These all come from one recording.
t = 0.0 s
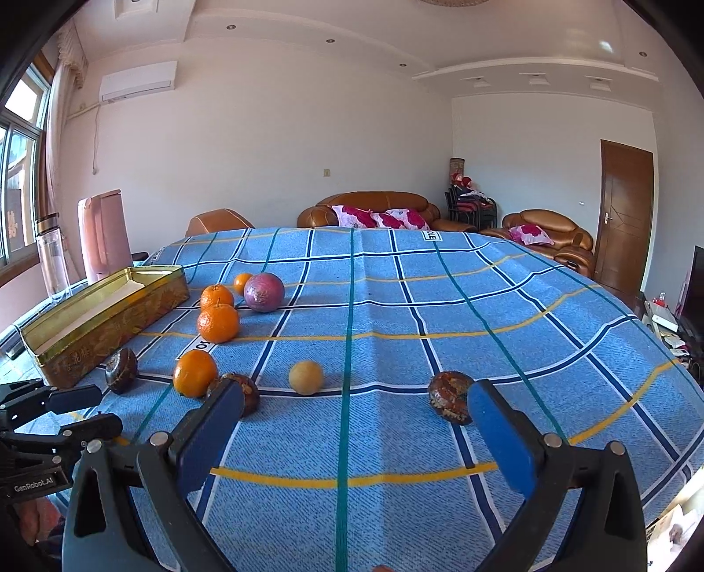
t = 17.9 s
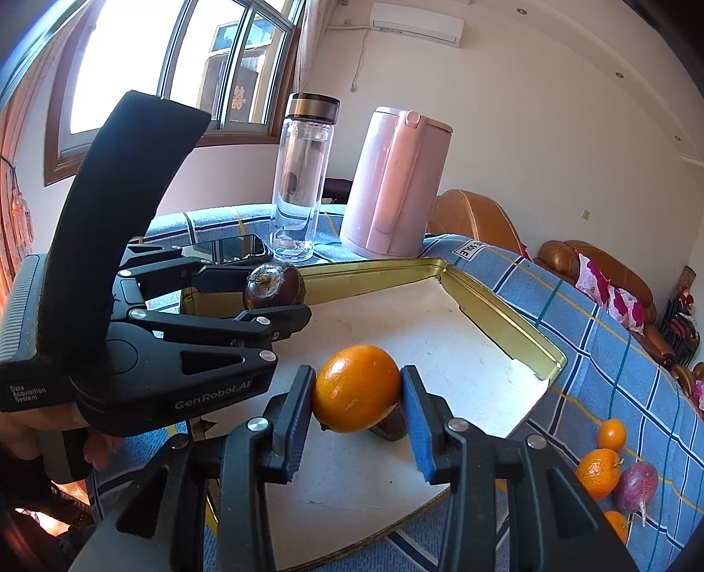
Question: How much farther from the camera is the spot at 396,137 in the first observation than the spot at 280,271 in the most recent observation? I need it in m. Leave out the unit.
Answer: 3.04

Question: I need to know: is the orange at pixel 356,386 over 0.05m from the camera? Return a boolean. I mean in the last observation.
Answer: true

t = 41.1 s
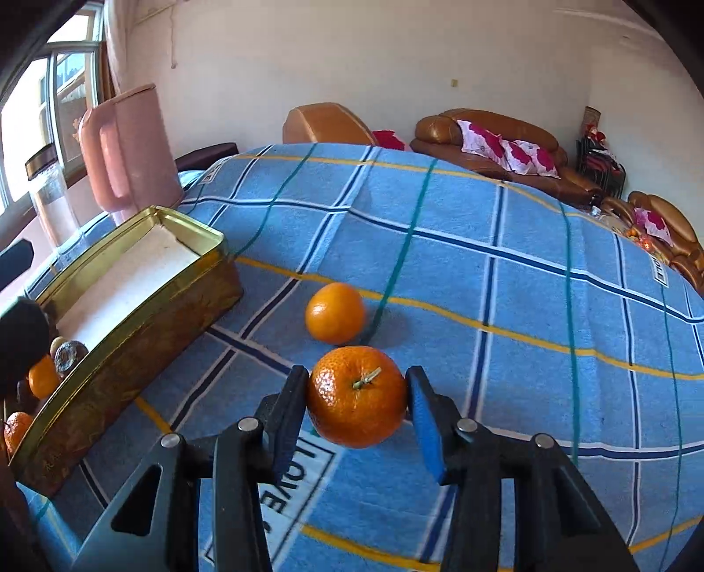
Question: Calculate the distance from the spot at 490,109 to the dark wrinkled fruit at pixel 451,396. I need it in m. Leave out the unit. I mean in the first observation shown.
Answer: 4.82

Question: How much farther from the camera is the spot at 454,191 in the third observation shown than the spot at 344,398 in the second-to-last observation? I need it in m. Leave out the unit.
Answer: 0.13

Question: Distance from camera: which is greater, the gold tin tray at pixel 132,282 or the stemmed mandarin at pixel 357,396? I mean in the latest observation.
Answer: gold tin tray

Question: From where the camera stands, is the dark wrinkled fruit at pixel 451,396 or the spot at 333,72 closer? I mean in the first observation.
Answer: dark wrinkled fruit at pixel 451,396

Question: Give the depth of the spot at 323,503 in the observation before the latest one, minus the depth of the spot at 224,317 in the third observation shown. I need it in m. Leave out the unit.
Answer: -0.08

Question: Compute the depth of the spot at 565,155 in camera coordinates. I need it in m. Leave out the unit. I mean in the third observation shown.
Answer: 2.14

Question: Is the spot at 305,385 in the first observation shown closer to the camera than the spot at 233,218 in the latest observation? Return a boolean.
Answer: true

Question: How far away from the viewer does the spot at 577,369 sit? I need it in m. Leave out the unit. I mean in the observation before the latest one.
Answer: 0.24

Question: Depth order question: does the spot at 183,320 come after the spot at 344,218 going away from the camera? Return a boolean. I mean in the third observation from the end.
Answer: false

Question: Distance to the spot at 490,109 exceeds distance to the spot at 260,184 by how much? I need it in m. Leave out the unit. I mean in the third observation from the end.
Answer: 0.67

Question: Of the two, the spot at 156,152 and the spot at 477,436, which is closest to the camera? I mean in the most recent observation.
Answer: spot at 477,436

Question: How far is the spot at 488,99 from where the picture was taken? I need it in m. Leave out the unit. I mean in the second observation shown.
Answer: 1.62

